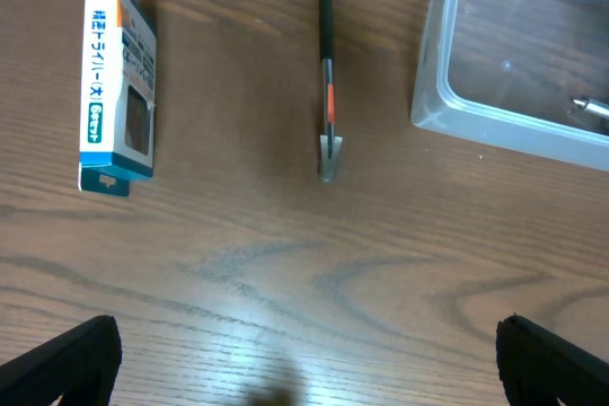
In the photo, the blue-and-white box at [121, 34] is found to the left of the gripper.
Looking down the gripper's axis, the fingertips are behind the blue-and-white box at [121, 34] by 203 millimetres.
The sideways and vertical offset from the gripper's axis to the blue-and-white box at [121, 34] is 138 millimetres to the left and 67 millimetres up.
